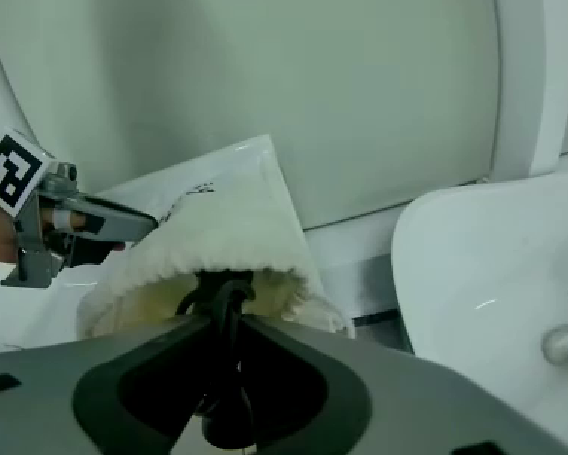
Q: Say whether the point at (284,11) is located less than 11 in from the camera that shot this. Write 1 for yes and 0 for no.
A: 0
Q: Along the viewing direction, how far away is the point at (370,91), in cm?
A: 53.8
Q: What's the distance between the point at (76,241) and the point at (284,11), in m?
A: 0.618
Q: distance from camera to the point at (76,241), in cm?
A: 19.4
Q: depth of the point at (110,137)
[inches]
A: 19.7
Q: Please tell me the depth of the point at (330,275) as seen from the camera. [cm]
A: 64.4
